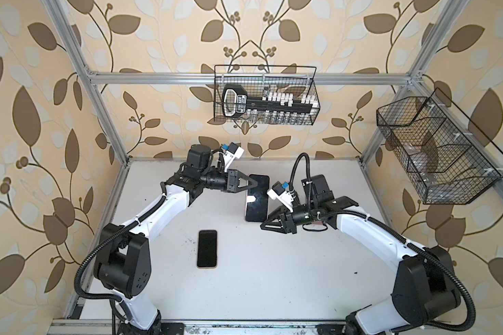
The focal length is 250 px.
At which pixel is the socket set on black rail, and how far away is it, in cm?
(285, 108), 85.2 cm
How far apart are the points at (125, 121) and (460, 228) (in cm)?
125.6
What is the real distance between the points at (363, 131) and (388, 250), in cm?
78.9
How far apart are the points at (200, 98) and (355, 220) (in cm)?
73.4
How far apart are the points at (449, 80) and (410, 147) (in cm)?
23.0
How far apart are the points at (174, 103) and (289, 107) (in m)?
0.47
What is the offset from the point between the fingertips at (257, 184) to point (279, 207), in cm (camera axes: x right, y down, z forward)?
6.9, 7.2, 1.1
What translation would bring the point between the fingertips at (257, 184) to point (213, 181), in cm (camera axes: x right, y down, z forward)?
-12.9, -0.7, -4.6
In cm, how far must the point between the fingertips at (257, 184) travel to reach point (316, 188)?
17.1
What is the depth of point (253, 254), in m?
0.92
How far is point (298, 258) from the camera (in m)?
0.92
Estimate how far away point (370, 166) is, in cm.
123.6
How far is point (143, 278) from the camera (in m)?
0.50
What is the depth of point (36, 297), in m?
0.72
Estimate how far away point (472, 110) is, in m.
0.71
